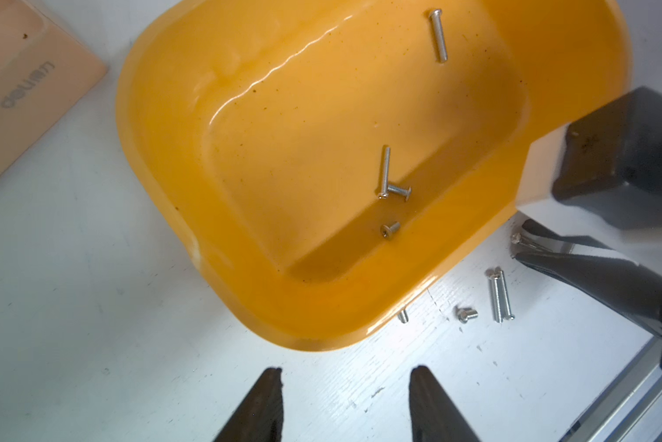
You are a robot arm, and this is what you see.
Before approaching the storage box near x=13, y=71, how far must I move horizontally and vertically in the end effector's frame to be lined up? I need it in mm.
Move 163 millimetres to the left and 81 millimetres up.
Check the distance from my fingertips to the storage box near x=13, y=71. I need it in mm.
It's 205 millimetres.
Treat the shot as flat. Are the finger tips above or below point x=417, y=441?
The finger tips appear above point x=417, y=441 in the shot.
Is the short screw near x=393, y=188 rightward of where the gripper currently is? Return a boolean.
true
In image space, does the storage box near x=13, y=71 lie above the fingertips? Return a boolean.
True.
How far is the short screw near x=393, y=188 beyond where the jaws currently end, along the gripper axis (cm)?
Approximately 12.3 centimetres.
